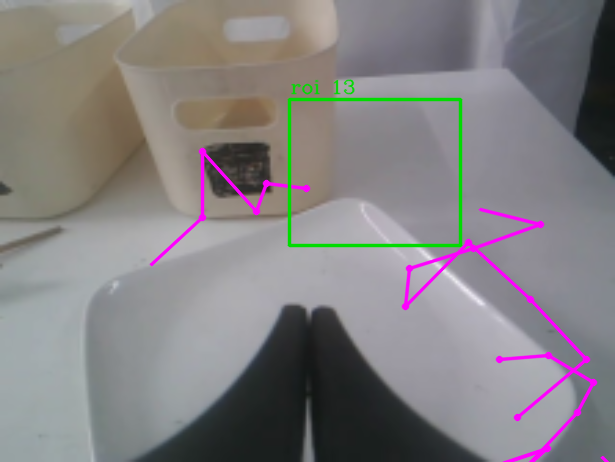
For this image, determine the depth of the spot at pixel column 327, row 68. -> About 0.333 meters.
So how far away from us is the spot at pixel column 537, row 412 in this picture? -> About 0.259 meters.
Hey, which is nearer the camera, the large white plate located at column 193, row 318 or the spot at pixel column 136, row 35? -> The large white plate located at column 193, row 318.
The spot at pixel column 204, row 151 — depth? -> About 0.364 meters.
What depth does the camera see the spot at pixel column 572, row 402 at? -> About 0.255 meters.
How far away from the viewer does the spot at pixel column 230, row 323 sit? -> About 0.326 meters.
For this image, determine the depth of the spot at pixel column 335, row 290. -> About 0.344 meters.
